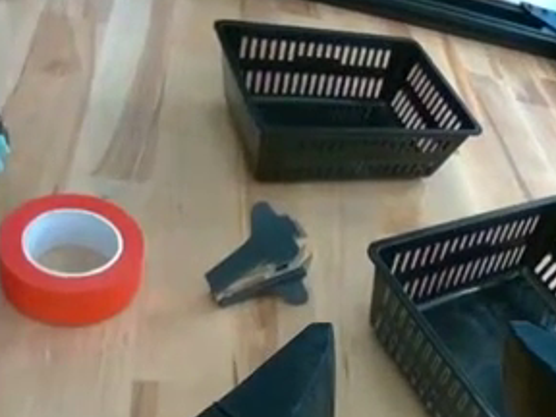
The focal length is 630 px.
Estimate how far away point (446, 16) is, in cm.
62.5
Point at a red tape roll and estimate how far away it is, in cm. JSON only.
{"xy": [53, 222], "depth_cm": 29.5}
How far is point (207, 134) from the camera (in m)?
0.40
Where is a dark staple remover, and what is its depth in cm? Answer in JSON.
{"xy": [263, 271], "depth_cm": 31.1}
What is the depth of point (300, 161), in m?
0.38
